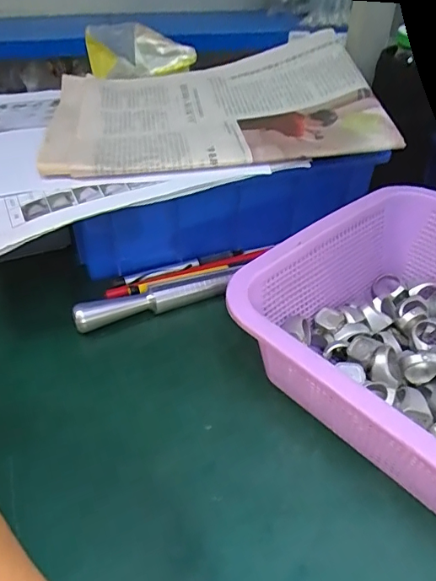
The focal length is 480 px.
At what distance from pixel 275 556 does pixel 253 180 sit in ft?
0.839

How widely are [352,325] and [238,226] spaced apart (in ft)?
0.446

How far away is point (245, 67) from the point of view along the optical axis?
47.6 centimetres

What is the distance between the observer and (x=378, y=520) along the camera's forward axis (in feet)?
0.870

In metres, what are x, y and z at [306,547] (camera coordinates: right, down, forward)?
(0.047, 0.136, 0.253)

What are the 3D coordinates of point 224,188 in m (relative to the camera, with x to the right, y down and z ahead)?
(0.005, -0.078, 0.366)

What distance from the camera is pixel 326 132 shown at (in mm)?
386

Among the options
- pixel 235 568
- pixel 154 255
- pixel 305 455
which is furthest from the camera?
pixel 154 255

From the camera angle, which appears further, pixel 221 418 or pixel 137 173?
pixel 137 173

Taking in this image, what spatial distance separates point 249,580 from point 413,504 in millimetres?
103

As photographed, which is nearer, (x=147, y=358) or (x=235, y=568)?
(x=235, y=568)

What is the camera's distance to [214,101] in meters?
0.435

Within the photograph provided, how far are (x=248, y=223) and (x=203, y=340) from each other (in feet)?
0.387

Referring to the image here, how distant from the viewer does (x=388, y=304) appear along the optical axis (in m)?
0.370

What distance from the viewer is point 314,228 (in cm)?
33.1

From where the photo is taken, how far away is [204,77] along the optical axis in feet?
1.534

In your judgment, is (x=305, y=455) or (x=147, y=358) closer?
(x=305, y=455)

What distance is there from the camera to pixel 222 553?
25.2 cm

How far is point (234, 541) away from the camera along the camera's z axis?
0.257m

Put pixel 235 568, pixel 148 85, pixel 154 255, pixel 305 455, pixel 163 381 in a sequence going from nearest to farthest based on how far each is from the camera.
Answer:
pixel 235 568 < pixel 305 455 < pixel 163 381 < pixel 154 255 < pixel 148 85

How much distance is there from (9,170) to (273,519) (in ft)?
1.497

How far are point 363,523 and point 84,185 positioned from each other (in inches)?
11.30

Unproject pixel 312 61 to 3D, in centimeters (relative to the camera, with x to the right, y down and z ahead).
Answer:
(8.8, -21.4, 44.9)
